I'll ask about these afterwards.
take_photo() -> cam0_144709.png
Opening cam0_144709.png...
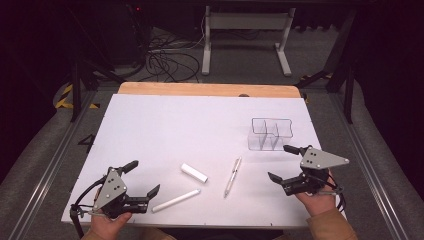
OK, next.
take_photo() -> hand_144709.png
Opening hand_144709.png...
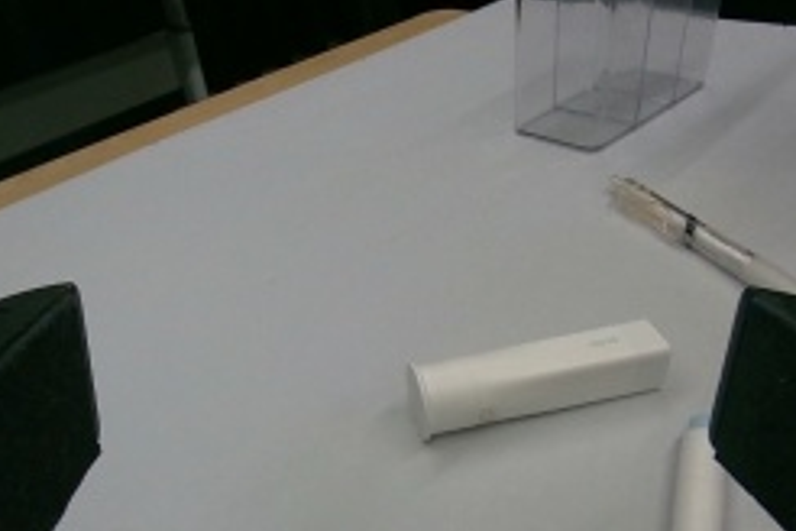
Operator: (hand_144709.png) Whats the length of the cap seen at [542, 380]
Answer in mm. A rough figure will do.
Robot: 91 millimetres
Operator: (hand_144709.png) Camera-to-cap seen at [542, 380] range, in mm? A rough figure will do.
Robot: 239 millimetres
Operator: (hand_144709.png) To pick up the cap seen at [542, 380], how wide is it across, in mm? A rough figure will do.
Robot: 26 millimetres
